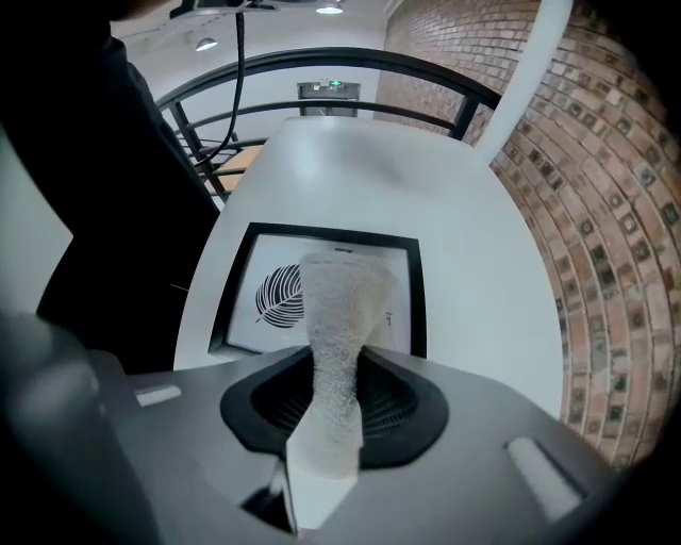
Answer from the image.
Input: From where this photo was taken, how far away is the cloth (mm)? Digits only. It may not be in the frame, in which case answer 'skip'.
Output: 104
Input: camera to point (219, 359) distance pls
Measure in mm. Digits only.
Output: 119
